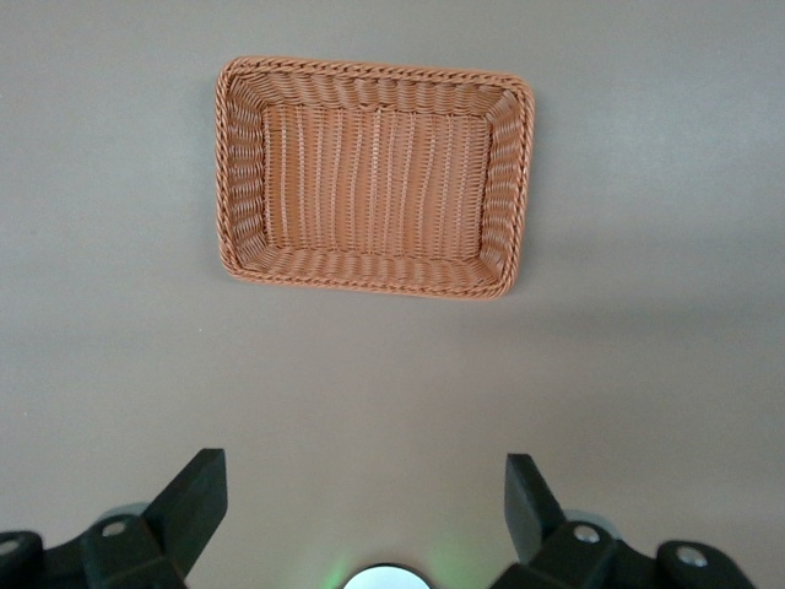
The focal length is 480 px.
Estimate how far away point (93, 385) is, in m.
0.666
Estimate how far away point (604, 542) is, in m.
0.102
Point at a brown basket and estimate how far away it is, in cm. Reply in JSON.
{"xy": [372, 177], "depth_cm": 58.5}
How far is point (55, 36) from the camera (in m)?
0.566
